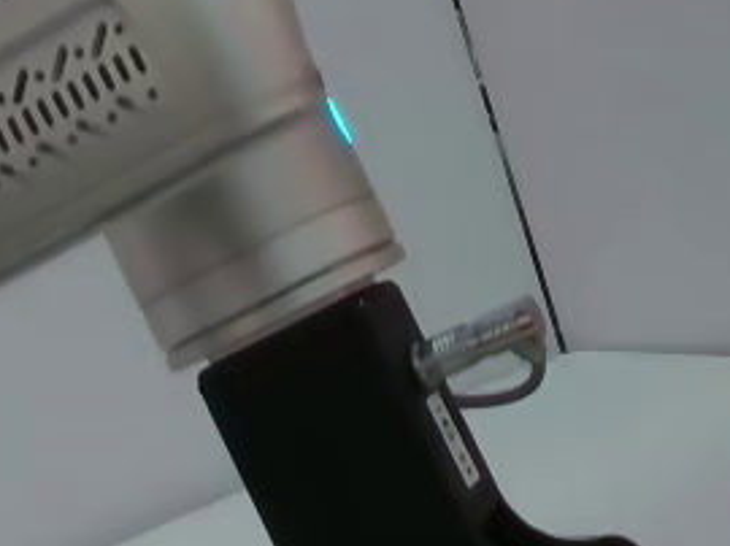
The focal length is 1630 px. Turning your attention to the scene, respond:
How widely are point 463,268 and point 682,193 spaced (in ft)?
0.547

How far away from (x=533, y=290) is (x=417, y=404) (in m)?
0.696

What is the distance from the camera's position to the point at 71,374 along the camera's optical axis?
2.996 ft

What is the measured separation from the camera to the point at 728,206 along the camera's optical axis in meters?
0.866

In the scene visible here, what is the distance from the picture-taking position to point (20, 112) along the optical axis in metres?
0.330

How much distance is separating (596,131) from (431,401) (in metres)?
0.617

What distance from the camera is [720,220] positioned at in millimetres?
876

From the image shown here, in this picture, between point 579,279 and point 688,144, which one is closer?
point 688,144

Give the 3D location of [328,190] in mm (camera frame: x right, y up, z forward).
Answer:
(-8, 17, 341)

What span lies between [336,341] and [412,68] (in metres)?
0.671

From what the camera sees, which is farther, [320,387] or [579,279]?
[579,279]

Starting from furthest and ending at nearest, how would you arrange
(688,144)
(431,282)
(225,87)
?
(431,282) > (688,144) > (225,87)

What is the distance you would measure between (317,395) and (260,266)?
0.098 ft

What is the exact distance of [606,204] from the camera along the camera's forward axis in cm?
95.4

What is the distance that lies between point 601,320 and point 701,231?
4.91 inches

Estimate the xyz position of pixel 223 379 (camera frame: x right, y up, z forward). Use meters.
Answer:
(-0.030, -0.022, 0.348)

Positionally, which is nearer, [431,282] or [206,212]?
[206,212]

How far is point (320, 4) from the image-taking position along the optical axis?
97.1cm

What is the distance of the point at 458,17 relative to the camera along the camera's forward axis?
100.8 cm

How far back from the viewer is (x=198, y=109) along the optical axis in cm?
32.5

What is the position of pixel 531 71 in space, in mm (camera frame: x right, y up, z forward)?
(100, 121, 972)

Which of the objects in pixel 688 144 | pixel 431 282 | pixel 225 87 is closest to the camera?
pixel 225 87

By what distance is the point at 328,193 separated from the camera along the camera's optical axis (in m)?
0.341
